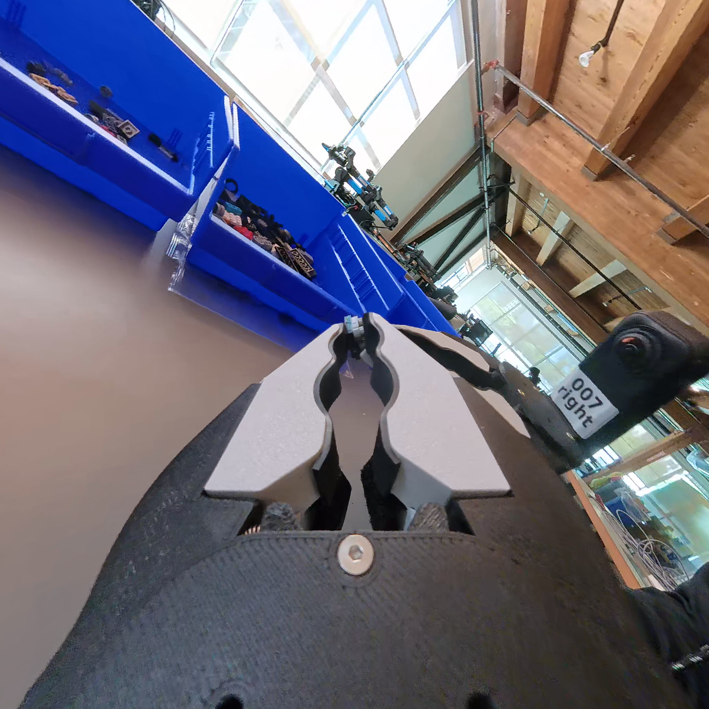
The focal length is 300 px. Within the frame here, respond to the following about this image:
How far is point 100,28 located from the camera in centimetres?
33.2

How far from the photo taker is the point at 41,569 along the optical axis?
9.4 cm

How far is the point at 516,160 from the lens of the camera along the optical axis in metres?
4.267

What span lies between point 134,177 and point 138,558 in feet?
0.841

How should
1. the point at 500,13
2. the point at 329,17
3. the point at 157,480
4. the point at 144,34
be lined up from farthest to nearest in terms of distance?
the point at 500,13, the point at 329,17, the point at 144,34, the point at 157,480

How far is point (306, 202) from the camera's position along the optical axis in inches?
19.57

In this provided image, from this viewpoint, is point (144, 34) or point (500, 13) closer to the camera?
point (144, 34)

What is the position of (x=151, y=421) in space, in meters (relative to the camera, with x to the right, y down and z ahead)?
(-0.101, 0.033, 0.149)

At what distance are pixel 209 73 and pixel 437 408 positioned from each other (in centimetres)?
310.8

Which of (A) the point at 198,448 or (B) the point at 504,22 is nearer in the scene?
(A) the point at 198,448

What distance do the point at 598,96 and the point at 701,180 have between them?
1.404 meters

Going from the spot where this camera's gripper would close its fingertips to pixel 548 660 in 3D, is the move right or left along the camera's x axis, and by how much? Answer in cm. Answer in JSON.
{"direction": "right", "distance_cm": 2.6}

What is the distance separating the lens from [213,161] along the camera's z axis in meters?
0.237

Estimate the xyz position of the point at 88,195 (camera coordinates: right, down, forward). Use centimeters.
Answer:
(-20.1, -12.0, 22.5)

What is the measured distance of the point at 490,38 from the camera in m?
3.352

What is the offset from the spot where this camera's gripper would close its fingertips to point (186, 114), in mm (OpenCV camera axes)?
(-227, -308, 249)

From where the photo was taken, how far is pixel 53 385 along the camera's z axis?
0.128 m

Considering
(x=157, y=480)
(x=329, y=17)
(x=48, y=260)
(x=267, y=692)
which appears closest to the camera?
(x=267, y=692)

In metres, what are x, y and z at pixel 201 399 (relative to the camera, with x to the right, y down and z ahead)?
(-0.092, 0.027, 0.178)

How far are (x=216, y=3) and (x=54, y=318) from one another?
9.913ft

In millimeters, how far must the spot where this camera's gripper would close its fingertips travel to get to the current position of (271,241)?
320

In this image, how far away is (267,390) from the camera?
3.58 inches

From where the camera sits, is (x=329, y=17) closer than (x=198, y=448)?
No

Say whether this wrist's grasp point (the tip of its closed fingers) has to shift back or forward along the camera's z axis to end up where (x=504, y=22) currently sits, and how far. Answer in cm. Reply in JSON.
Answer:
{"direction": "forward", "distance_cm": 295.7}

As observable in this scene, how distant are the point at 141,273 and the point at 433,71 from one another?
4.577 m

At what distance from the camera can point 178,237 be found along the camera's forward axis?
276 mm

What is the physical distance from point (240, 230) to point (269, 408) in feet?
1.171
